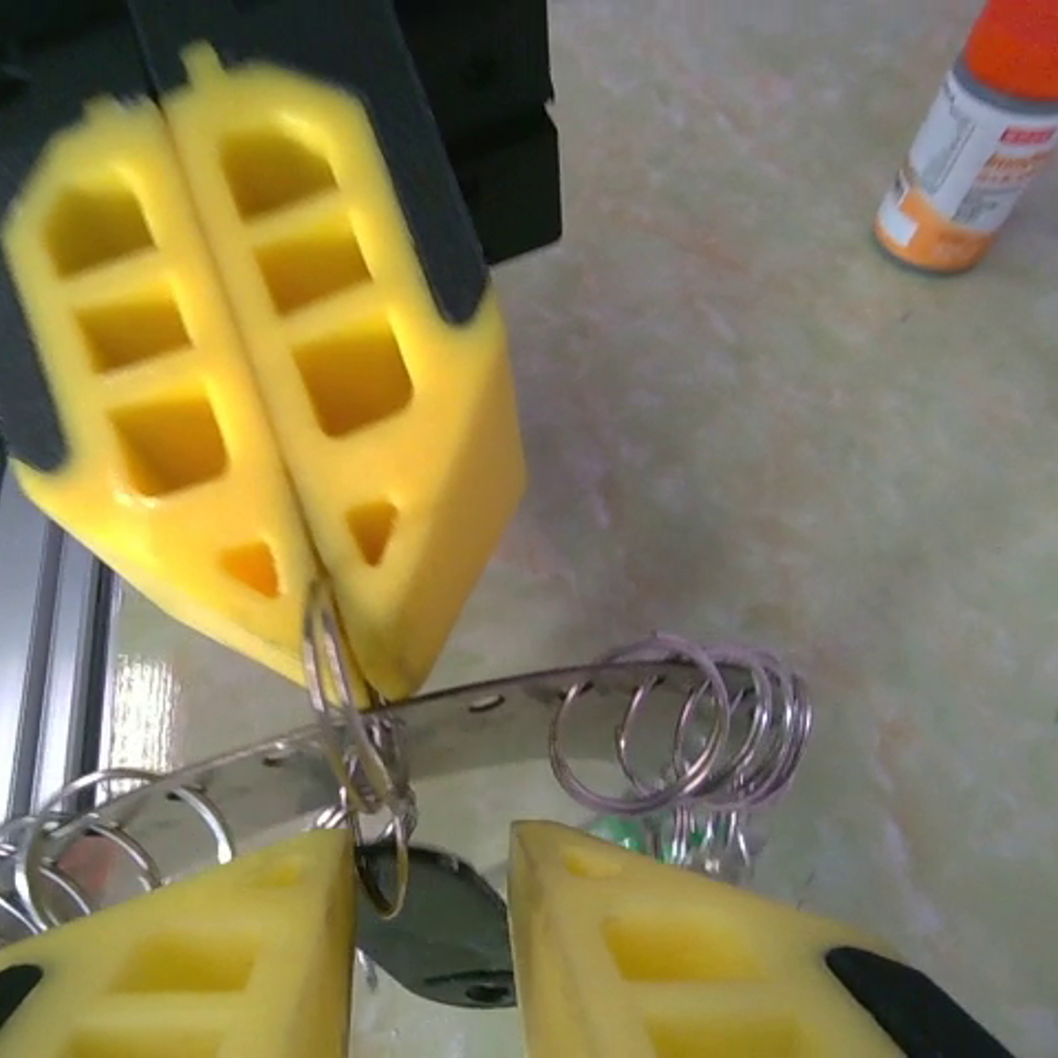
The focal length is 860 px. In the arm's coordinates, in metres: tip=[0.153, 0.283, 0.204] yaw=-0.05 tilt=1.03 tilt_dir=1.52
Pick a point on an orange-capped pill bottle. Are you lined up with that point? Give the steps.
Orange-capped pill bottle: at (995, 133)
Spot straight below the gripper: (433, 910)
Gap right in the image ≈ 0.238 m
Gap up in the image ≈ 0.306 m
Image right, in the arm's axes = (cos(yaw), sin(yaw)) = (cos(-0.05), sin(-0.05)) = (0.999, -0.050)
Image up, in the arm's axes = (-sin(yaw), cos(yaw)) = (0.050, 0.999)
Move = gap right * image right + gap up * image up = 0.238 * (0.999, -0.050) + 0.306 * (0.050, 0.999) = (0.253, 0.294) m
New position = tip + move = (0.153, 0.283) + (0.253, 0.294) = (0.406, 0.577) m
Length of the move = sqrt(0.253^2 + 0.294^2) = 0.388 m
Lined up (within 0.02 m)? 0.388 >= 0.02, so no
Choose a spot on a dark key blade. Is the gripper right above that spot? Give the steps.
Dark key blade: at (450, 944)
Spot straight below the gripper: (433, 910)
Gap right in the image ≈ 0.002 m
Gap up in the image ≈ -0.003 m
Image right, in the arm's axes = (cos(yaw), sin(yaw)) = (cos(-0.05), sin(-0.05)) = (0.999, -0.050)
Image up, in the arm's axes = (-sin(yaw), cos(yaw)) = (0.050, 0.999)
Move = gap right * image right + gap up * image up = 0.002 * (0.999, -0.050) + (-0.003) * (0.050, 0.999) = (0.002, -0.003) m
New position = tip + move = (0.153, 0.283) + (0.002, -0.003) = (0.155, 0.280) m
Length of the move = sqrt(0.002^2 + (-0.003)^2) = 0.004 m
Lined up (within 0.02 m)? 0.004 < 0.02, so yes
